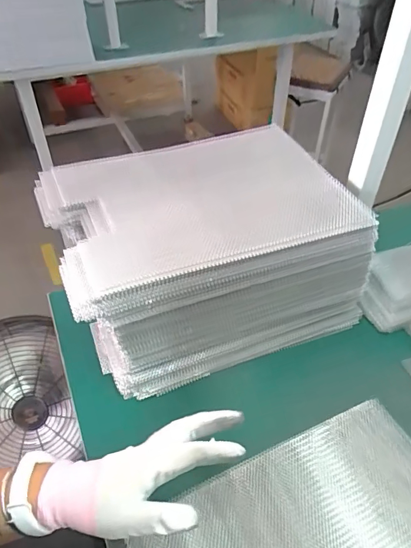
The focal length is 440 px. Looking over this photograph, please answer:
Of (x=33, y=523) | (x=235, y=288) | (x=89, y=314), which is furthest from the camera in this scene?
(x=235, y=288)

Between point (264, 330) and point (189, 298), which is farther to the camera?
point (264, 330)

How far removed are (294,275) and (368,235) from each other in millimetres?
97

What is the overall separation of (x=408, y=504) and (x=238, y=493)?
179 mm

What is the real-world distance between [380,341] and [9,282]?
184.6 centimetres

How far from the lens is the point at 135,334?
1.526 feet

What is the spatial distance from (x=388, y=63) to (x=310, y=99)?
56.86 inches

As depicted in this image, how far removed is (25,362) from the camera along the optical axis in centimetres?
102.9

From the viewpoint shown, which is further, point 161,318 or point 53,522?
point 161,318

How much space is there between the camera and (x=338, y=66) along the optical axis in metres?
1.986

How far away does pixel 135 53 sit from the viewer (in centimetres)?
143.0

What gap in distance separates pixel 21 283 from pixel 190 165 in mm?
1633

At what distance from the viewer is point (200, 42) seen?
151.6 centimetres

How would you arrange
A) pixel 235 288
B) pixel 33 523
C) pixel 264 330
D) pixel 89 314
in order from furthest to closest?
1. pixel 264 330
2. pixel 235 288
3. pixel 89 314
4. pixel 33 523

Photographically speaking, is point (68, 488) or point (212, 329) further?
point (212, 329)

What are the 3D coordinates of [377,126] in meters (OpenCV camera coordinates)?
(0.203, -0.169, 0.552)

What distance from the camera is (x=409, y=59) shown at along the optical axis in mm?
501

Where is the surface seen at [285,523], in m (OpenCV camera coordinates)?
(0.081, 0.253, 0.410)

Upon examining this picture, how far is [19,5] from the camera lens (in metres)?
1.134

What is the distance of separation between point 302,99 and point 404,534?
1.738 m

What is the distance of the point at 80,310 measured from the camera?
0.437m

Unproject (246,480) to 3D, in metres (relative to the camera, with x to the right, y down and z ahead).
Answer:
(0.043, 0.219, 0.435)

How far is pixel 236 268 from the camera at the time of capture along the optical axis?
474 mm
